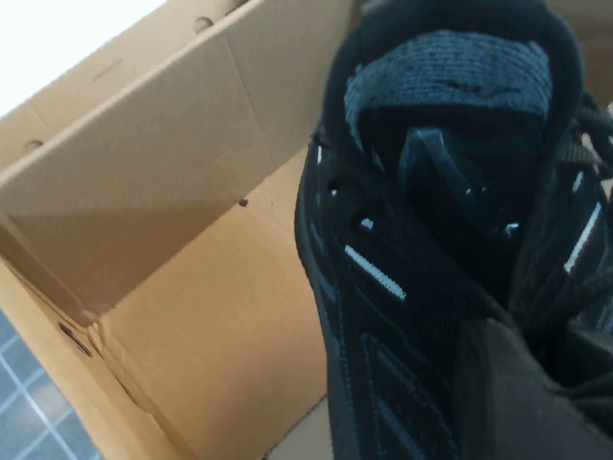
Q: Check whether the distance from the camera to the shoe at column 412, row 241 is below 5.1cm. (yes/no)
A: no
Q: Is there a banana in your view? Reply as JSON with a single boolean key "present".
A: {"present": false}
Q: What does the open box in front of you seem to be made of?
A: It seems to be made of brown cardboard.
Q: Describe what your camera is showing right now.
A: A dark shoe with light markings is held over or inside an open brown cardboard box, with a bluish tiled or checked surface visible at the lower left.
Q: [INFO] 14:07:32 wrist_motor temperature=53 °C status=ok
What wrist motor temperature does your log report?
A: The log reports a wrist motor temperature of 53 °C.
